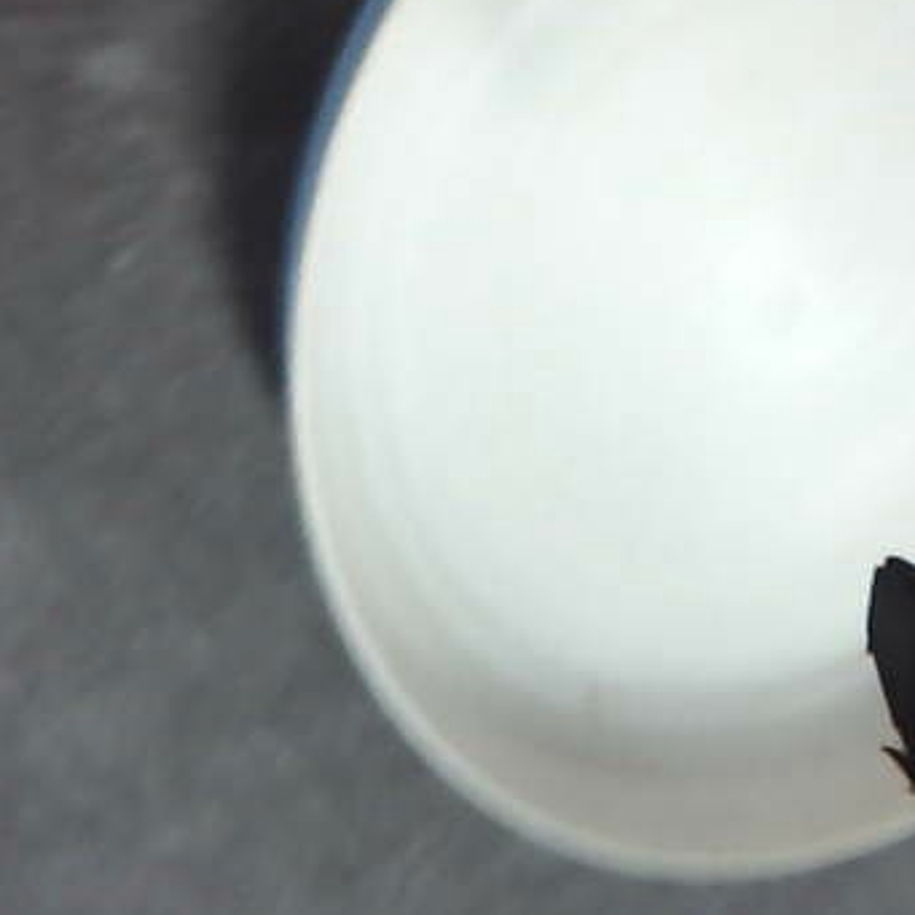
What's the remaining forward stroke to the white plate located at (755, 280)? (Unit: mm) 109
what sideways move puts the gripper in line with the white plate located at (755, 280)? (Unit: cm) right: 6.0
